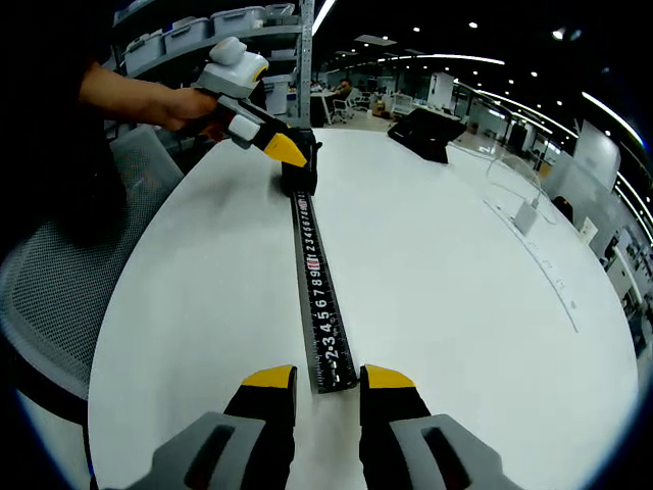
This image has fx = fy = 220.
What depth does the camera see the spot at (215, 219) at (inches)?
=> 9.5 in
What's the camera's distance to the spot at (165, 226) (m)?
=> 0.233 m
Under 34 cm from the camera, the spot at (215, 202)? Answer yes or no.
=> yes
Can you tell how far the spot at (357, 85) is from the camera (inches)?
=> 162.9 in
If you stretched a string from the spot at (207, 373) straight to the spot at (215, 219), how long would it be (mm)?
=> 187 mm
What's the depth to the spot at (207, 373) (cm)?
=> 12.1 cm
